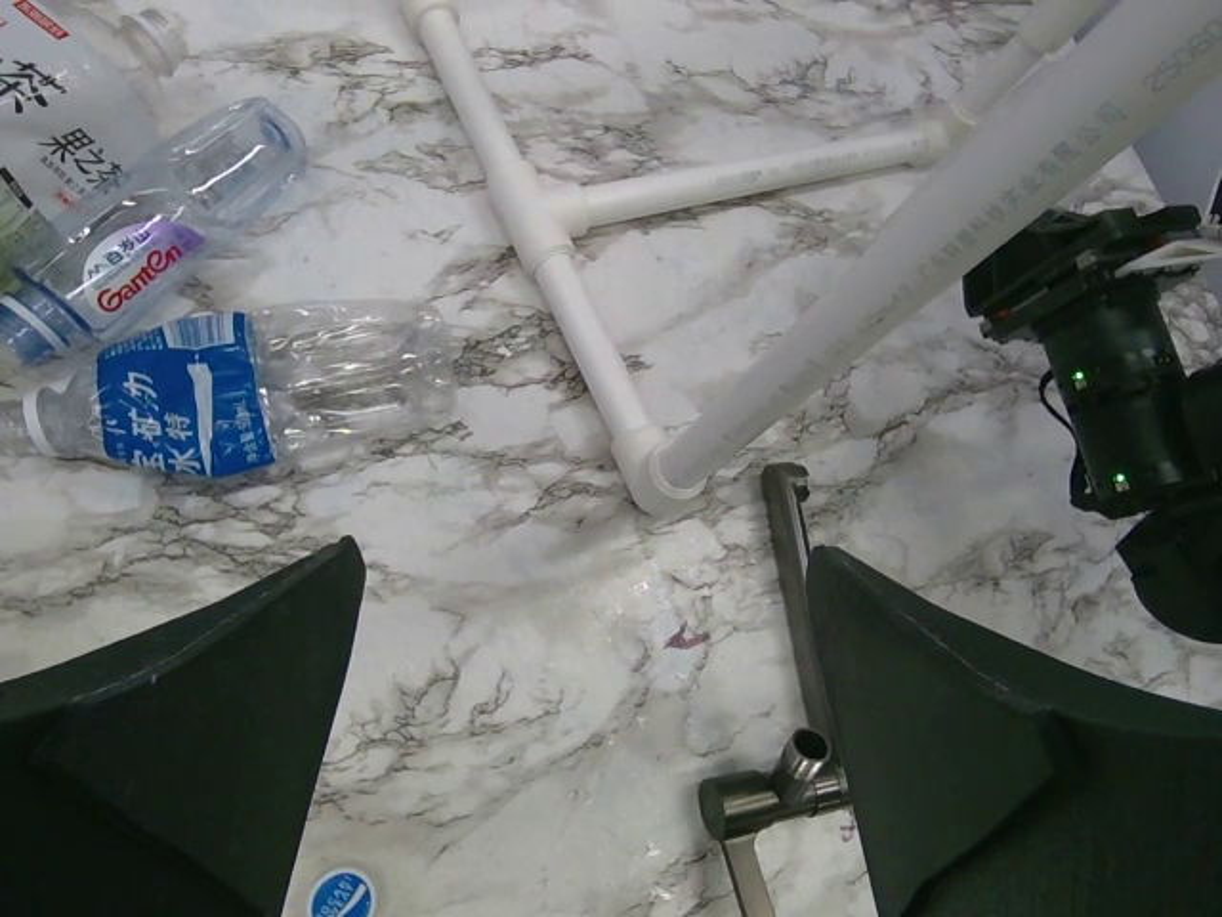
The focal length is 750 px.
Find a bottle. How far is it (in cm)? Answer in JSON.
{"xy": [214, 392], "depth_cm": 36.0}
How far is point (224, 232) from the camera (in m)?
0.396
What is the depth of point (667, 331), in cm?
48.8
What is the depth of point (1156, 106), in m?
0.161
